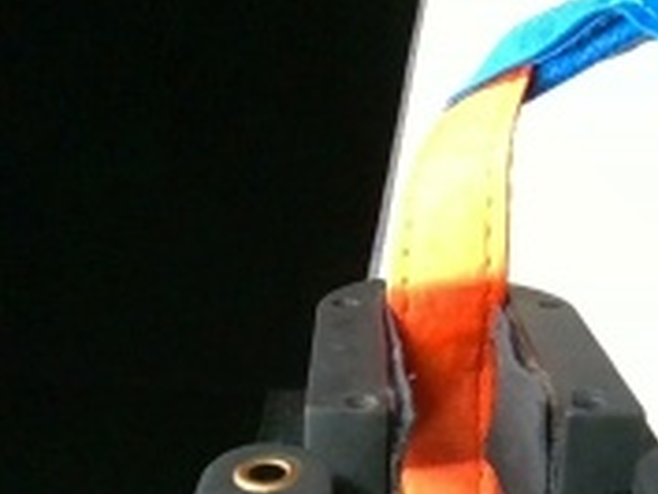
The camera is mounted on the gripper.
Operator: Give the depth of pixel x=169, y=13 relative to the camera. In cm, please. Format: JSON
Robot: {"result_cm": 119.3}
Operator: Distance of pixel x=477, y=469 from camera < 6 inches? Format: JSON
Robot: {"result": true}
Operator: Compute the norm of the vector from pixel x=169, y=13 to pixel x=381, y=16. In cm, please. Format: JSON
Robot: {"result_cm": 37.2}
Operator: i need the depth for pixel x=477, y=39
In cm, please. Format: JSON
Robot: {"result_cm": 59.2}
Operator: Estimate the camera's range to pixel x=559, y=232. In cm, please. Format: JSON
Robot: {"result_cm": 49.1}
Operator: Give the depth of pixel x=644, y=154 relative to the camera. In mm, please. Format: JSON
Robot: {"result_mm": 446}
